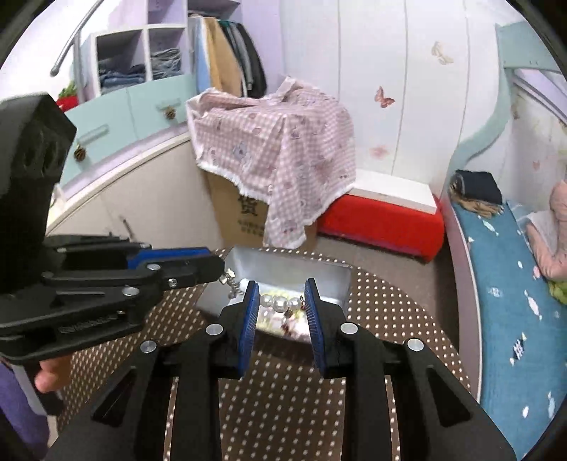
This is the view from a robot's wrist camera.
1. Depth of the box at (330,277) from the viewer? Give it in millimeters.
242
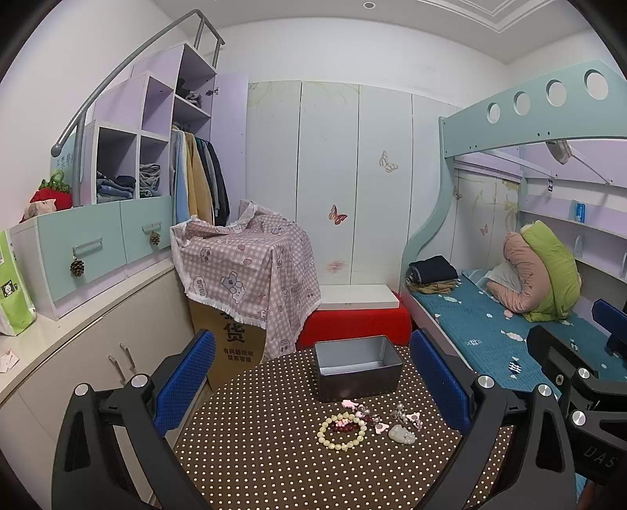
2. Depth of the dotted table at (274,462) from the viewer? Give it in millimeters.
244
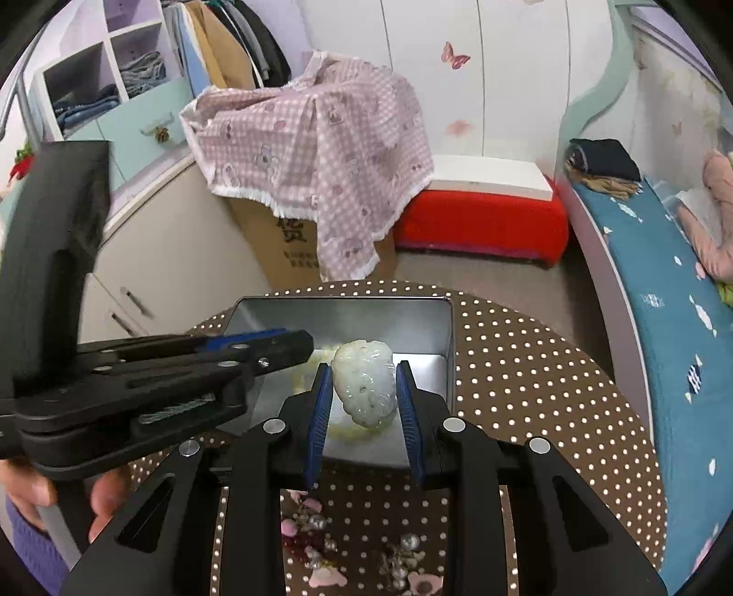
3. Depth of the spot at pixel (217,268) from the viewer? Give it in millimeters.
867
